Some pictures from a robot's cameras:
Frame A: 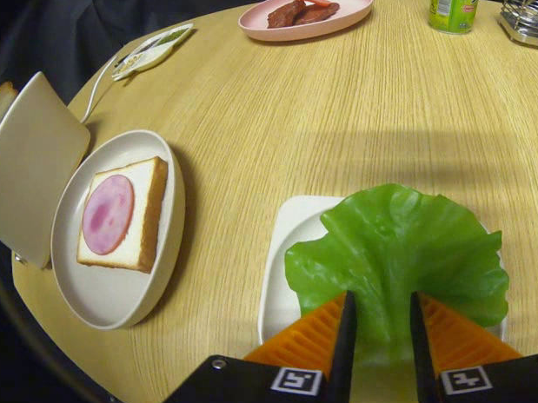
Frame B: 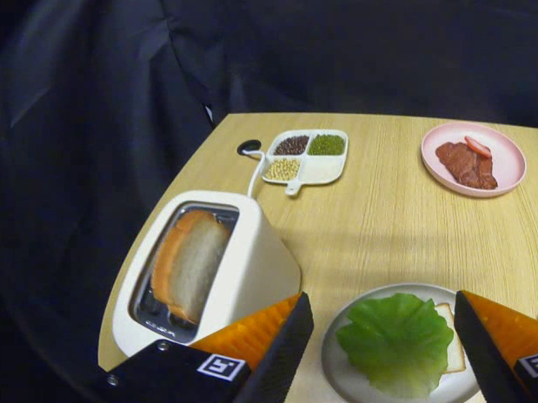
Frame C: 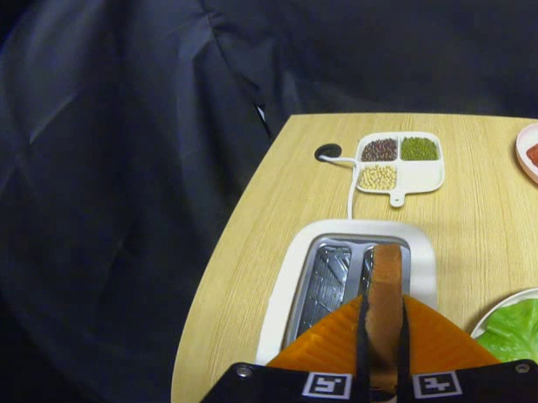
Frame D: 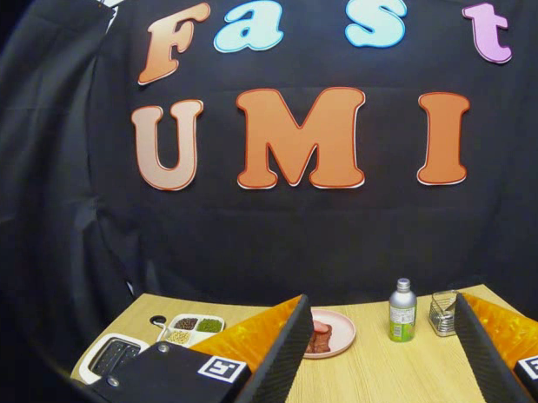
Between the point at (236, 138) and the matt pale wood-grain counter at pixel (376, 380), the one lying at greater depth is the point at (236, 138).
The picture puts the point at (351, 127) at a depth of 0.726 m.
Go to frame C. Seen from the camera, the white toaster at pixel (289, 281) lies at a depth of 0.209 m.
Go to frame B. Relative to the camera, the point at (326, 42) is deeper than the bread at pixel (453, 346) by 0.374 m.
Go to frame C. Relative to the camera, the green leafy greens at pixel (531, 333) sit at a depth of 0.181 m.
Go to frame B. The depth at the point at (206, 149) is 0.663 m.
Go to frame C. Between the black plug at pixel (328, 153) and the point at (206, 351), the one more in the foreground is the point at (206, 351).
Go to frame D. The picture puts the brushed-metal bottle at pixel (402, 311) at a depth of 0.502 m.
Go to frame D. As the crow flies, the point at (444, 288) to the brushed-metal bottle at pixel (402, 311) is 0.381 m.
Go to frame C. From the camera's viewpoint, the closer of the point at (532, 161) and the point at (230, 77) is the point at (532, 161).
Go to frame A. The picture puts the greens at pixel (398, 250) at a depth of 0.140 m.
